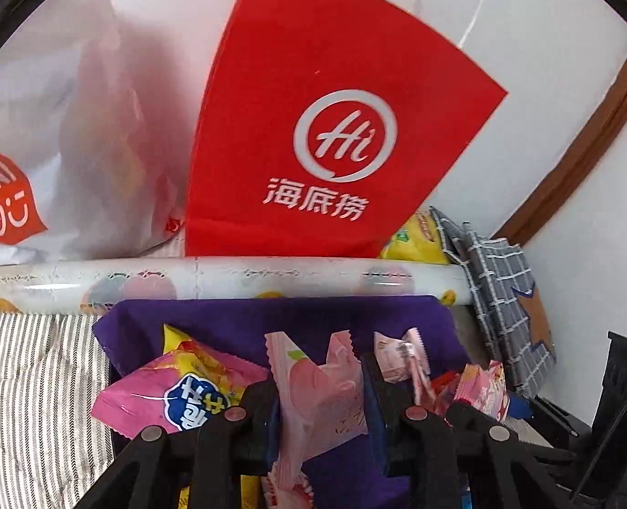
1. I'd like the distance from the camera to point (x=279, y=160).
Around 21.4 centimetres
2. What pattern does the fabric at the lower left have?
Thin dark stripes on white
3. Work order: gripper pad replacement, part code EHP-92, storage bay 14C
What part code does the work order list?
EHP-92
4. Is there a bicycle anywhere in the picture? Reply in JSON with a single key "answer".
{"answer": "no"}
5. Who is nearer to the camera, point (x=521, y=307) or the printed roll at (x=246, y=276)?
The printed roll at (x=246, y=276)
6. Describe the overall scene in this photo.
A black gripper reaches in from the bottom of the view, with a pale pink wrapped packet between its jaws, above a purple container or cloth holding colourful snack packets. Behind it are a long printed roll, a red bag with a white logo and a white plastic bag. Striped fabric lies at the left and a white wall with brown wooden trim is at the right.
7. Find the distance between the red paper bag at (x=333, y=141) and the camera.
Around 21.1 centimetres
